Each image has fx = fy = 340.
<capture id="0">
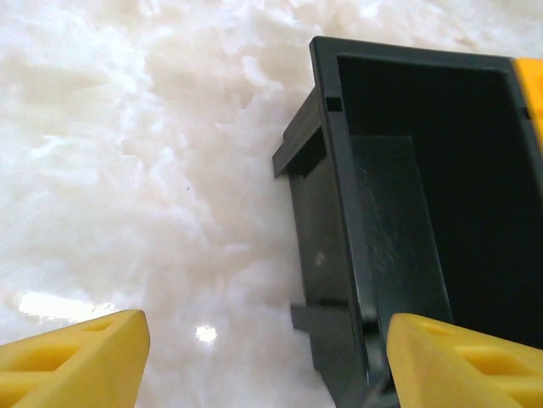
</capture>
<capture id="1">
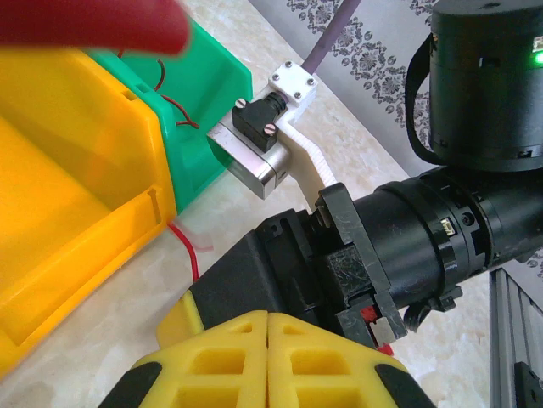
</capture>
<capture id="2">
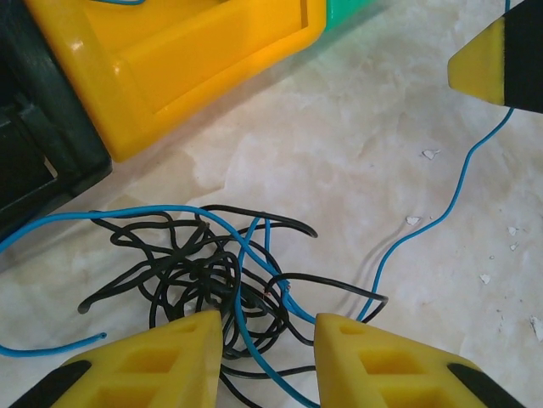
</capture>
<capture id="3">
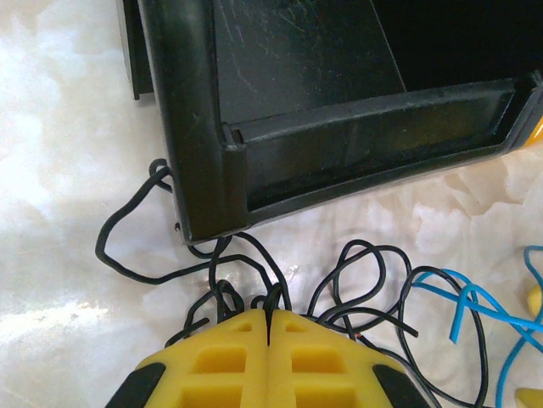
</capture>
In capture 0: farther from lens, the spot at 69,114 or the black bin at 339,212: the spot at 69,114
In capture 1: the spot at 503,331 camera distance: 44.9 centimetres
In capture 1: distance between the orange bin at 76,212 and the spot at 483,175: 21.7 centimetres
